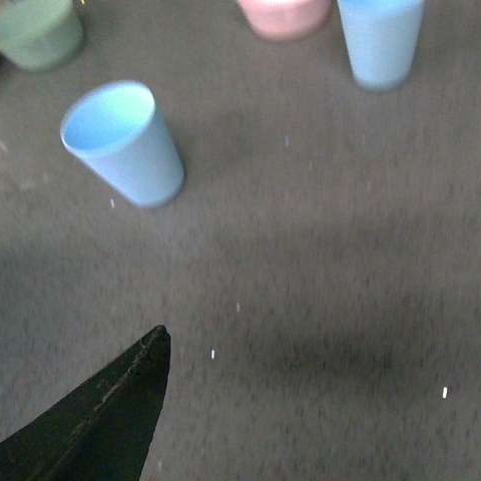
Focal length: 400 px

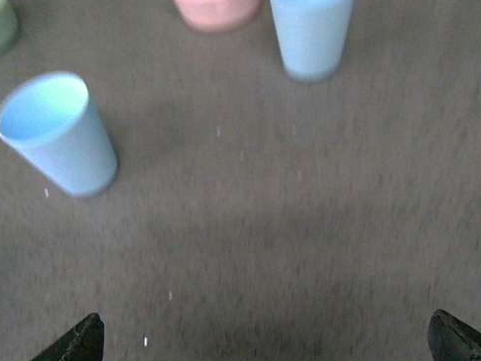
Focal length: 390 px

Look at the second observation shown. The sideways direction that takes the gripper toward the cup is left.
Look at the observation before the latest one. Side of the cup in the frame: left.
